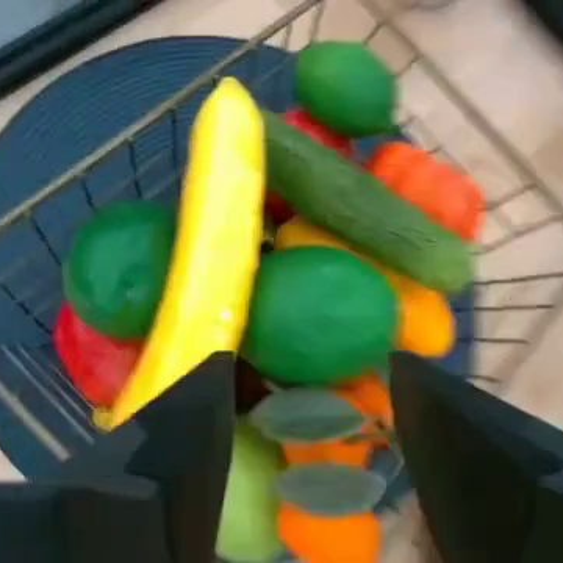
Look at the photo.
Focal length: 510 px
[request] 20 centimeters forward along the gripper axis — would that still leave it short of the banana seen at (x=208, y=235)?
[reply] no
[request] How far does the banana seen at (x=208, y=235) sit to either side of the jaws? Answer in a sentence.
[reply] The lateral offset of the banana seen at (x=208, y=235) from the gripper fingertips is 0.034 meters left.
